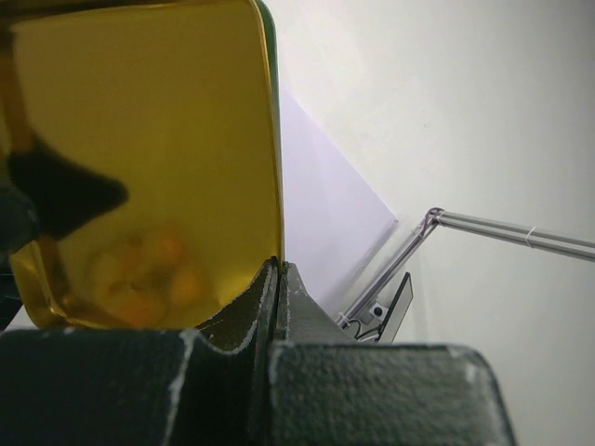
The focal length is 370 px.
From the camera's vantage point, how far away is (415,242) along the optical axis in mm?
1005

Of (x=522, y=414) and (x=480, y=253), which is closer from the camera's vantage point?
(x=480, y=253)

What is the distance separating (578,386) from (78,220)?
179.3 centimetres

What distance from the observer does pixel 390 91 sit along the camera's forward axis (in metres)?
1.038

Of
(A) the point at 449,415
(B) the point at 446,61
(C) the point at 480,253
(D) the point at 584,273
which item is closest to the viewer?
(A) the point at 449,415

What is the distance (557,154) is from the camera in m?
1.264

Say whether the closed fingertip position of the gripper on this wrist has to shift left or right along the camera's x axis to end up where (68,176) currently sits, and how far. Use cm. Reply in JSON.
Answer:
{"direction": "left", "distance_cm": 13.6}

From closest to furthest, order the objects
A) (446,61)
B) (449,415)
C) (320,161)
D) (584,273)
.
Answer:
(449,415) < (320,161) < (446,61) < (584,273)

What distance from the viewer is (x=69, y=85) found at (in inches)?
8.42

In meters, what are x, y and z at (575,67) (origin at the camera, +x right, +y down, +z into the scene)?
(0.964, -0.545, 1.240)

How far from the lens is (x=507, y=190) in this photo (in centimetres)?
121.9

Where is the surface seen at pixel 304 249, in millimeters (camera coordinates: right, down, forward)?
(23, 66, 1001)

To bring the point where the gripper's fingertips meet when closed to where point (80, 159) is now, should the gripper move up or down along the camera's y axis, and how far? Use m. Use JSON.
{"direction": "up", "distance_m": 0.058}

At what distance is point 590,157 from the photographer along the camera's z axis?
4.310ft

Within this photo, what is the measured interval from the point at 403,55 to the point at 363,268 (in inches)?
24.70

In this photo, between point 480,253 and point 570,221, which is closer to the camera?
point 480,253

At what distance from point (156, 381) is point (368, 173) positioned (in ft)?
3.459

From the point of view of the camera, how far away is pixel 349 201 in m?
1.034

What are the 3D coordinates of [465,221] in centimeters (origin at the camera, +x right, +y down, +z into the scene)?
(41.4, -0.9, 88.8)

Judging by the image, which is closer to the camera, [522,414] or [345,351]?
[345,351]

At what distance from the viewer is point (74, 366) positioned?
0.104ft

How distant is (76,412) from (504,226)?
89.0 centimetres

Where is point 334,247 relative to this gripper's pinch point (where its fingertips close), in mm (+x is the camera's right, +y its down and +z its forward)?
(114, 46, 888)

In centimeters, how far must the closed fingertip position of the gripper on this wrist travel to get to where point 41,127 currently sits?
18.4

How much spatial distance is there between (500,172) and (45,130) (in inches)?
50.93

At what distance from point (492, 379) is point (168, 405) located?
0.028 metres

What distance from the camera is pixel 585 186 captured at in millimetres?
1325
